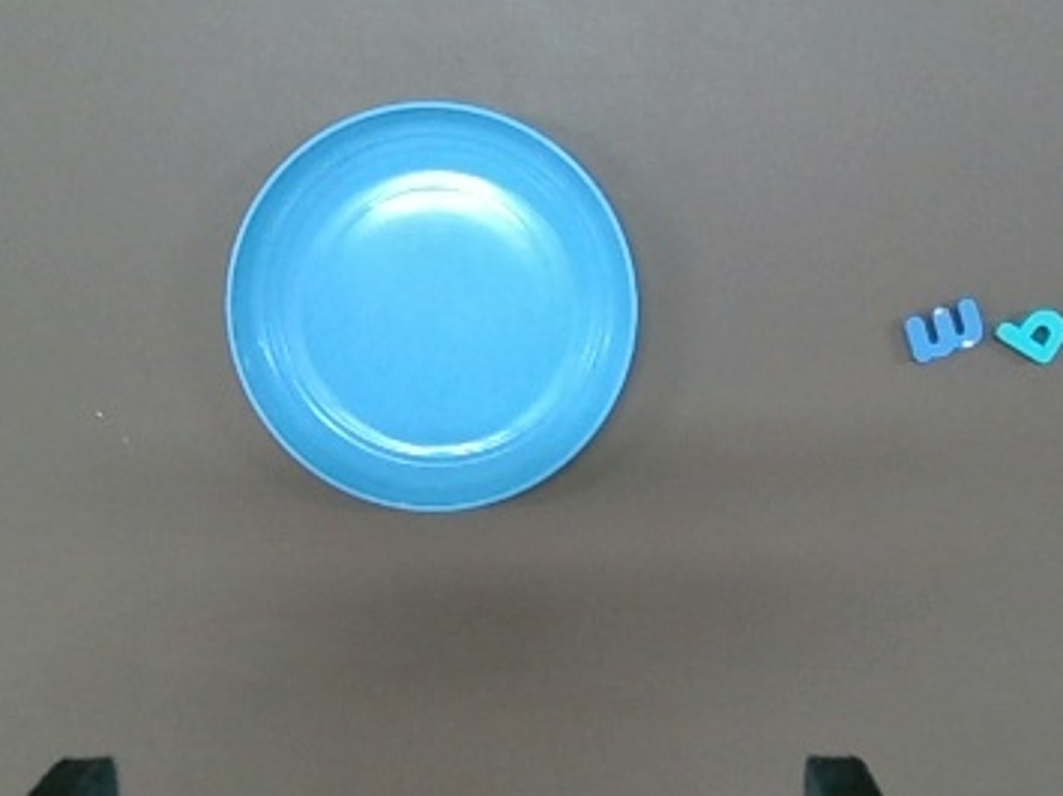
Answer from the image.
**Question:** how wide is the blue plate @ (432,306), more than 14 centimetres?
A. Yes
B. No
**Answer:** A. Yes

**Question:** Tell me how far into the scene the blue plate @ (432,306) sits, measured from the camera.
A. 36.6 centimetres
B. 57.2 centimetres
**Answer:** B. 57.2 centimetres

